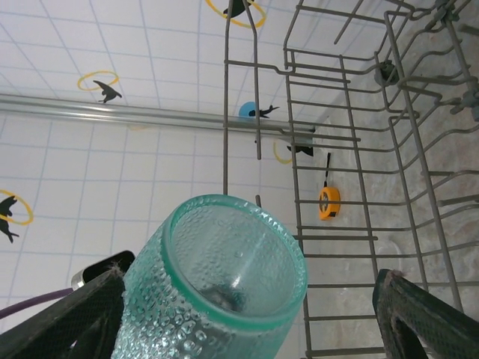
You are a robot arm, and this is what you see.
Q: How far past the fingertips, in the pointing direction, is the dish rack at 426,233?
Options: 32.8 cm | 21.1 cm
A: 21.1 cm
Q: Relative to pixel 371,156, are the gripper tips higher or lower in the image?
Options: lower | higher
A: lower
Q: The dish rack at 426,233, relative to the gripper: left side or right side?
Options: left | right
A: right
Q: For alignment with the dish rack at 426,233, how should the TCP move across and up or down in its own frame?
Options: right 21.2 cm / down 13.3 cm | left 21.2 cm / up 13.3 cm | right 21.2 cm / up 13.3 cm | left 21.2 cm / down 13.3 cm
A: right 21.2 cm / down 13.3 cm
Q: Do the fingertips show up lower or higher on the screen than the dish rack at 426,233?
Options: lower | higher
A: lower
